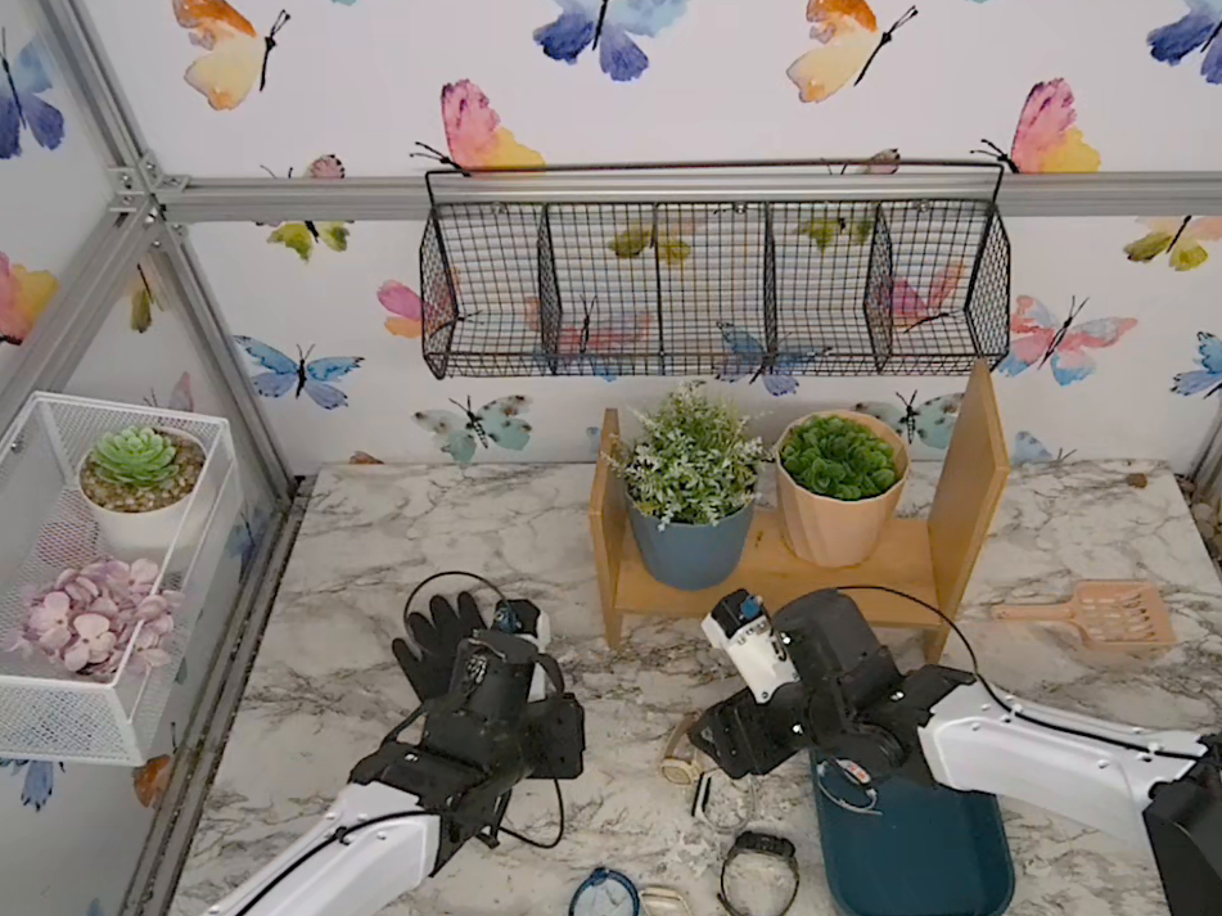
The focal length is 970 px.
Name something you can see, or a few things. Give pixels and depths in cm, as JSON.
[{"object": "blue round watch", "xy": [604, 905], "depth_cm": 89.0}, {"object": "black digital watch", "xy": [765, 840], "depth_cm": 87.4}, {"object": "aluminium frame post", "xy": [153, 220], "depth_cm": 94.7}, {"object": "gold bracelet", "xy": [658, 896], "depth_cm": 87.9}, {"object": "pink pebbles pile", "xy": [102, 616], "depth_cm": 63.4}, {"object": "green leafy plant", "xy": [688, 464], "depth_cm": 90.6}]
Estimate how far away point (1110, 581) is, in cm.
113.1
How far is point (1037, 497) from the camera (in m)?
1.22
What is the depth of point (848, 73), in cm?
89.3
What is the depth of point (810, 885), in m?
0.90
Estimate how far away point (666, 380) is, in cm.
95.8
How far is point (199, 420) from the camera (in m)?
0.77
